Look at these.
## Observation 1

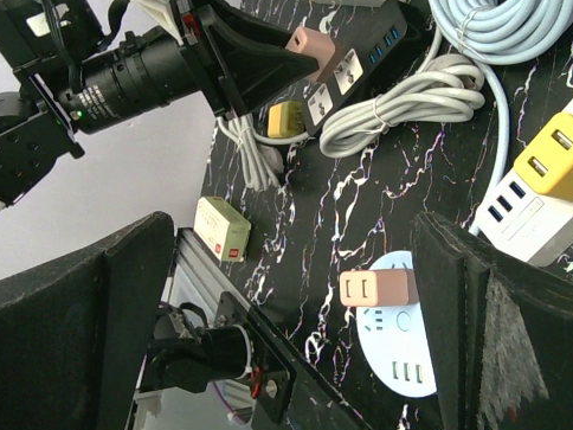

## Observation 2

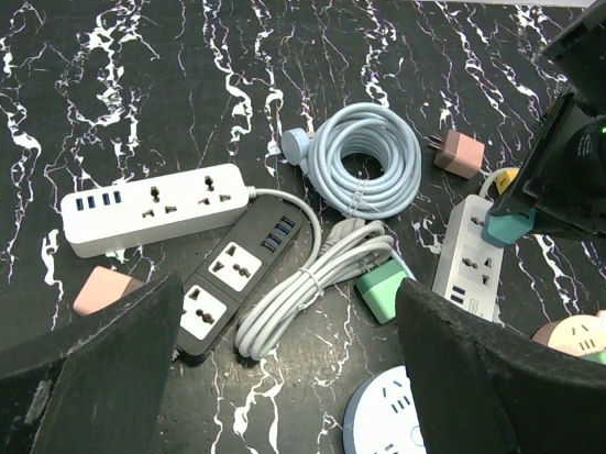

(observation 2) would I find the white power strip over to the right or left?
left

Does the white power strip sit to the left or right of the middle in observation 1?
right

